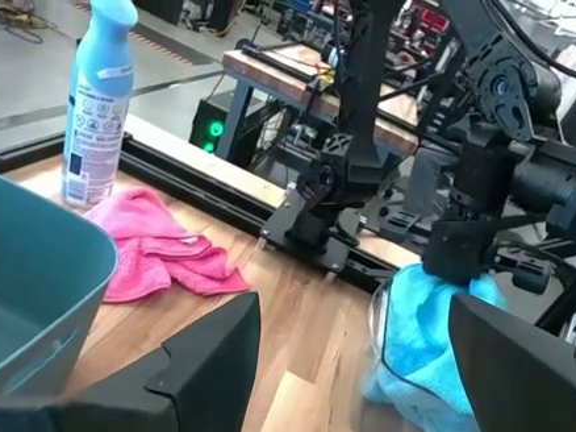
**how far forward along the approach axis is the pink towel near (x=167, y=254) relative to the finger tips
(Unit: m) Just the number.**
0.347

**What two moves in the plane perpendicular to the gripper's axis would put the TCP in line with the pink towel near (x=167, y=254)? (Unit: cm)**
18.4 to the left, then 12.3 down

